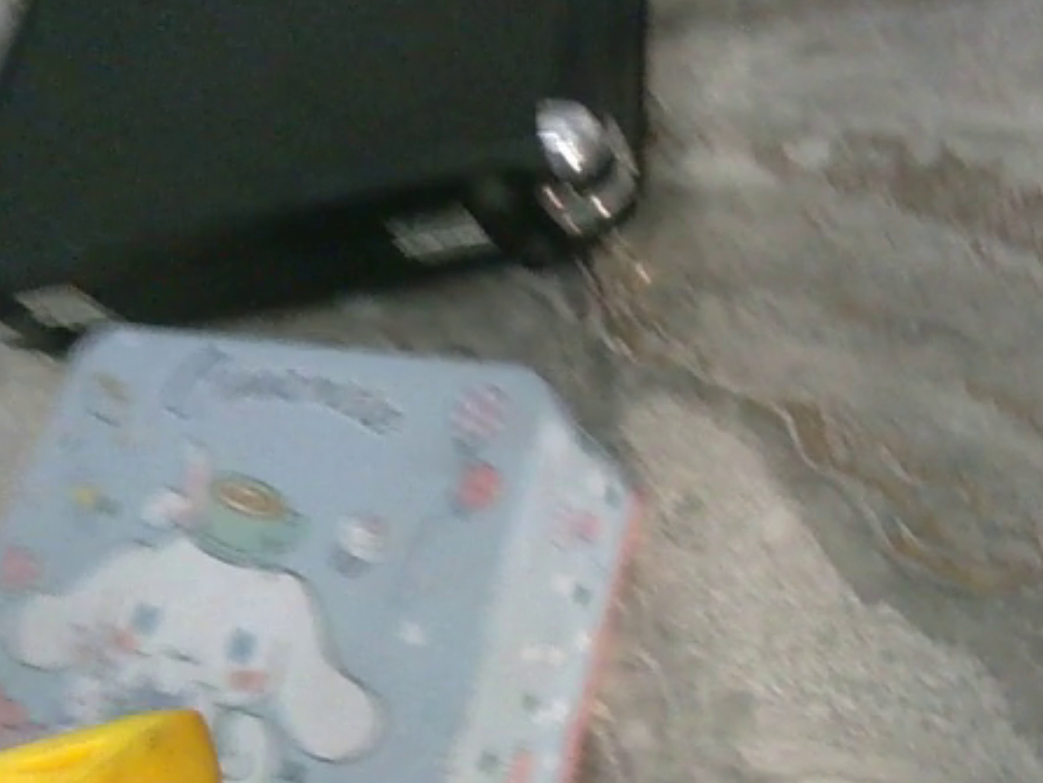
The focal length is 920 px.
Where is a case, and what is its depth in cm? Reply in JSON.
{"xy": [354, 557], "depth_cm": 22.5}
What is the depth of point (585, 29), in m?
0.298
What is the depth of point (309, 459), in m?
0.242
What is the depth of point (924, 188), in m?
0.303
